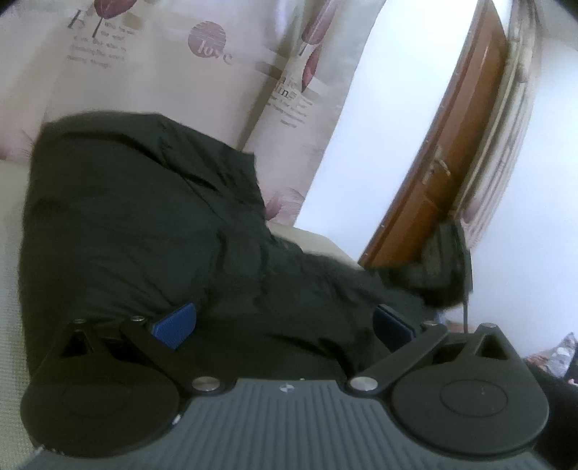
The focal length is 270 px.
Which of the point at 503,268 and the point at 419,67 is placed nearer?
the point at 419,67

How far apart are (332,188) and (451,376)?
784mm

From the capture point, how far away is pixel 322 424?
48 mm

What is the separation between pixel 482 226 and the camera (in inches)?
43.95

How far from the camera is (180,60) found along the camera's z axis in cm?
40.9

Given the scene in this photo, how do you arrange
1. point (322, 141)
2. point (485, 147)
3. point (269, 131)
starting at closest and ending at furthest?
point (269, 131)
point (322, 141)
point (485, 147)

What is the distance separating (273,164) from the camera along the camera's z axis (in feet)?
2.100

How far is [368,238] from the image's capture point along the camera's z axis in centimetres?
99.1

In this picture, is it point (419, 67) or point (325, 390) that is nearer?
point (325, 390)

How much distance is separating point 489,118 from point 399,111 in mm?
521

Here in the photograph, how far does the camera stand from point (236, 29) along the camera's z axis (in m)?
0.419

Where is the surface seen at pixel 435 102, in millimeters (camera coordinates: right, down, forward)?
(526, -507, 742)

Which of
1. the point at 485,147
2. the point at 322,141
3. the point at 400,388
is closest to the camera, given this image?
the point at 400,388

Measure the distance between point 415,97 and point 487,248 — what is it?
92.5cm

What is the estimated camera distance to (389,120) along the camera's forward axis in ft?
2.413

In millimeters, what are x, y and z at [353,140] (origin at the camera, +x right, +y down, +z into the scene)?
(200, -312, 735)

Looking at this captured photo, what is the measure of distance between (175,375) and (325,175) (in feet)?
2.494

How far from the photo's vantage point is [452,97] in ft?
2.370

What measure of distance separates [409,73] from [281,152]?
51.3 cm

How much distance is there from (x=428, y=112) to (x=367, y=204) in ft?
1.338

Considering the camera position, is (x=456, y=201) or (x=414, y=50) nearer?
(x=414, y=50)

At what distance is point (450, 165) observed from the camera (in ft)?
2.882

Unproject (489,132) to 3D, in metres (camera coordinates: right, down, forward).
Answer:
(0.855, -0.479, 0.815)
